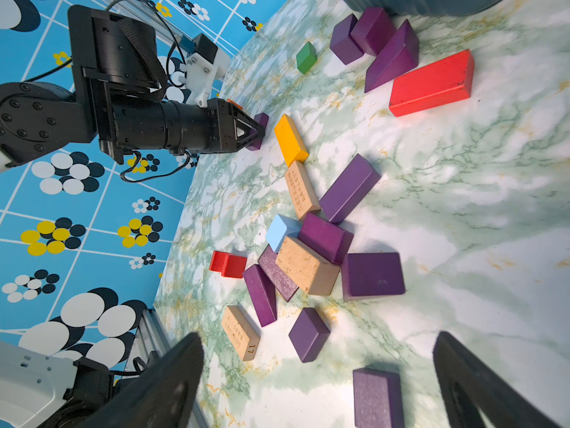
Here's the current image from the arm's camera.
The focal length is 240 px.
Q1. What is the remaining forward travel for the fingers to reach the small green cube, in centimeters? Round it.
A1. 33 cm

Q2. Say the depth of the red block at 434,85. Report lengths in centimeters. Round it.
A2. 18 cm

Q3. The gripper needs to line up with the small green cube; what side-to-side move does that take, in centimeters? Round it.
A3. 1 cm to the left

Q4. the 3d offset from hand to the purple brick at 358,177 in hand frame
Report lengths in centimeters. Round it.
A4. 4 cm to the right, then 2 cm up, then 14 cm forward

Q5. To have my jaws aim straight at the small green cube, which way in my camera view: up or down?
A5. up

